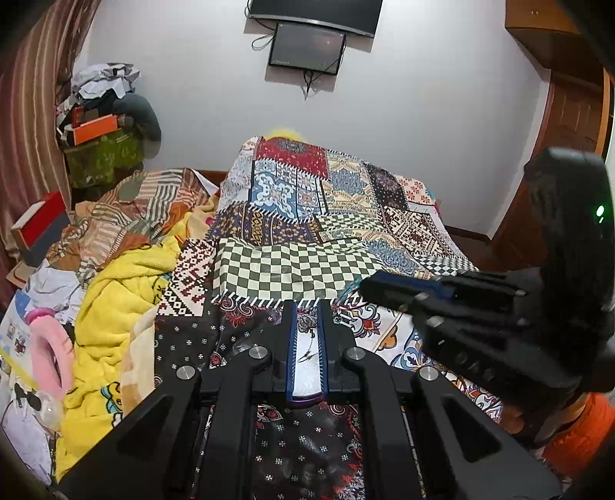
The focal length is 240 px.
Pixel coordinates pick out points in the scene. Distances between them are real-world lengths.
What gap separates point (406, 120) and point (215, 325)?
159.0cm

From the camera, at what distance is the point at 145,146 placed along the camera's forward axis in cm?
125.6

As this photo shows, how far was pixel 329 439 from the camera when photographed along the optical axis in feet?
0.547

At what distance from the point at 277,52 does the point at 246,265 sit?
50.19 inches

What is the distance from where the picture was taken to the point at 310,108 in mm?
1251

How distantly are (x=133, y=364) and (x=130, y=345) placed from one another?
27 mm

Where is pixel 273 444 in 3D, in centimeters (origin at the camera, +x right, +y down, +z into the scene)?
(-3.1, 17.6, 15.6)

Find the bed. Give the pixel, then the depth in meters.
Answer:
(326, 265), 0.348 meters

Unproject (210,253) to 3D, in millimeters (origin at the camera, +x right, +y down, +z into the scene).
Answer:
(-154, 9, 352)

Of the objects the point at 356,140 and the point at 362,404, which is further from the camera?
the point at 356,140

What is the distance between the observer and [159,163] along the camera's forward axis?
1357mm

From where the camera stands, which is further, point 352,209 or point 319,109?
point 319,109

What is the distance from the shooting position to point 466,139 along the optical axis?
1.346m

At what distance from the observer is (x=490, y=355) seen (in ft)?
0.206

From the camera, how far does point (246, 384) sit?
63 millimetres

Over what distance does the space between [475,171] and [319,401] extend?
204.6 cm

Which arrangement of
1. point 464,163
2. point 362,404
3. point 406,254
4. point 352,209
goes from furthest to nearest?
point 464,163 → point 352,209 → point 406,254 → point 362,404

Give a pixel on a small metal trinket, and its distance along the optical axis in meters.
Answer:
(306, 323), 0.262 meters

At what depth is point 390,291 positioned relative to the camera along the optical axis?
13.8cm
